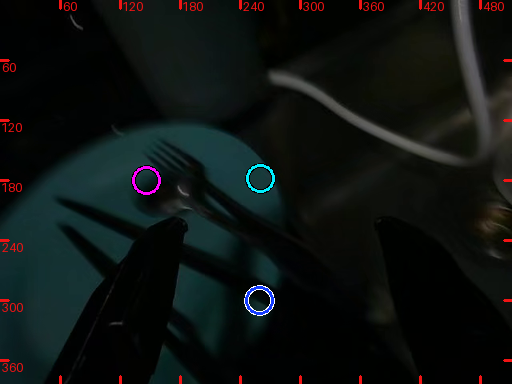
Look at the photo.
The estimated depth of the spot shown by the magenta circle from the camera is 23.8 cm.
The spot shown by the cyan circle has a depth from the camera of 20.1 cm.
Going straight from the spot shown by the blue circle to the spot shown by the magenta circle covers 12.7 cm.
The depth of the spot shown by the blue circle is 16.2 cm.
